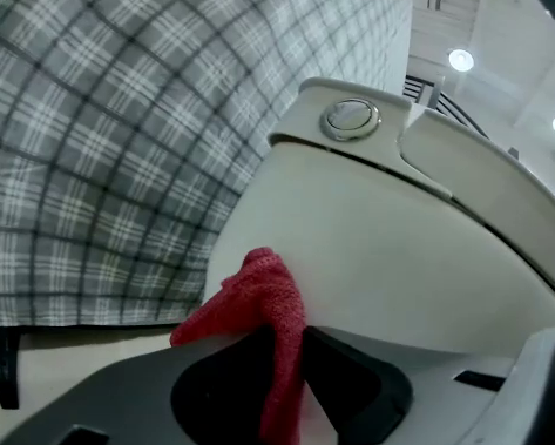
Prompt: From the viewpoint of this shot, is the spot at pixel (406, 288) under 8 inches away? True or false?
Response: true

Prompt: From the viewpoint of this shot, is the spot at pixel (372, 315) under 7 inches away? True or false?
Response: true

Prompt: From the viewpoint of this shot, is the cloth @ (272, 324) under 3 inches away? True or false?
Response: false

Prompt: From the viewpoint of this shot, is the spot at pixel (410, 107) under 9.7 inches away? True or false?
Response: true

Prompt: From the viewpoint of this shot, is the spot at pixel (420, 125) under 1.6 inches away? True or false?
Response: false

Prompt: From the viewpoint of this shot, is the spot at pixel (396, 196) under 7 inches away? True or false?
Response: true

